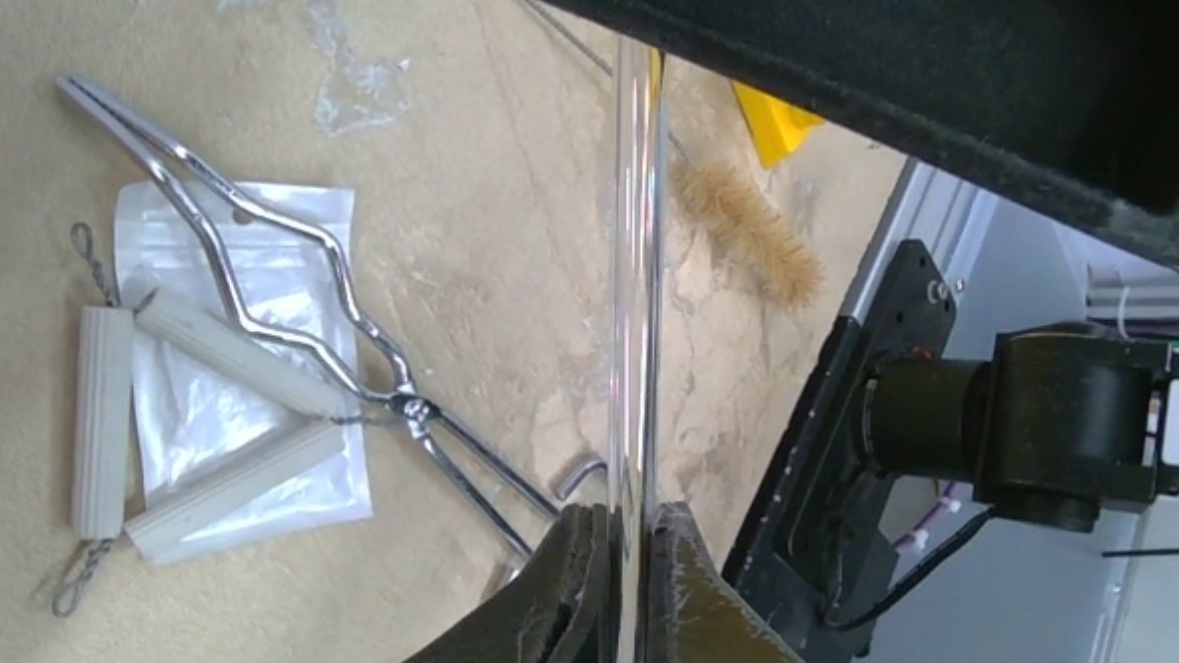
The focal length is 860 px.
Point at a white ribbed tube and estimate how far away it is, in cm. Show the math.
Location: (104, 324)
Endpoints: (96, 538), (107, 309)
Apparent size = sqrt((107 - 96)^2 + (538 - 309)^2) = 229 px
Actual size ≈ 5.5 cm
Distance = focal length * actual size / apparent size = 860 * 5.5 / 229 = 20.7 cm
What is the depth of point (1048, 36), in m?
0.083
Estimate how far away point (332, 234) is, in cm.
24.2
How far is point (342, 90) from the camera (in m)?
0.248
